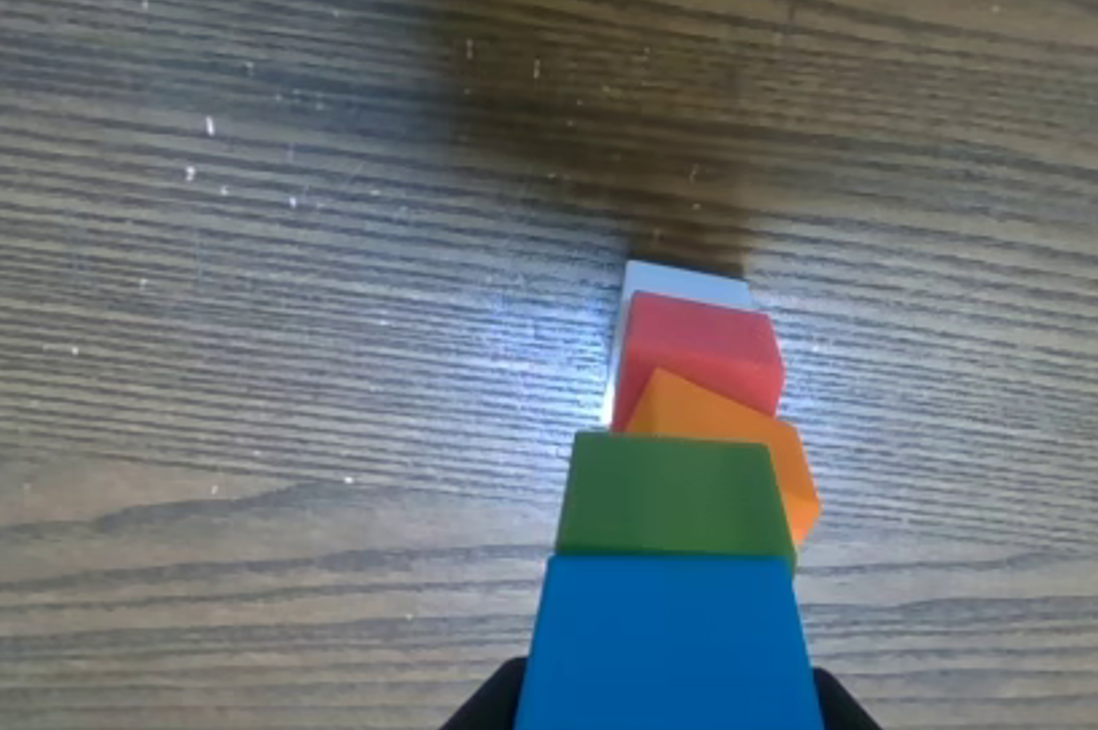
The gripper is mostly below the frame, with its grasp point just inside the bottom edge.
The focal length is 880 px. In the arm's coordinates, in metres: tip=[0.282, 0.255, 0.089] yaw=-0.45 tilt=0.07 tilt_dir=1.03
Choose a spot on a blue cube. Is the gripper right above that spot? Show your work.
Blue cube: pixel (664, 658)
Spot straight below the gripper: (661, 711)
Gap right in the picture ≈ -0.001 m
Gap up in the picture ≈ 0.018 m
Picture right, in the arm's axes = (cos(yaw), sin(yaw)) = (cos(-0.45), sin(-0.45)) = (0.900, -0.435)
Picture up, in the arm's axes = (-sin(yaw), cos(yaw)) = (0.435, 0.900)
Move = gap right × picture right + gap up × picture up = -0.001 × (0.900, -0.435) + 0.018 × (0.435, 0.900) = (0.007, 0.017) m
Target = tip + move = (0.282, 0.255) + (0.007, 0.017) = (0.289, 0.272) m
Distance to move = √(0.007² + 0.017²) = 0.018 m
Lined up (within 0.02 m)? 0.018 < 0.02, so yes
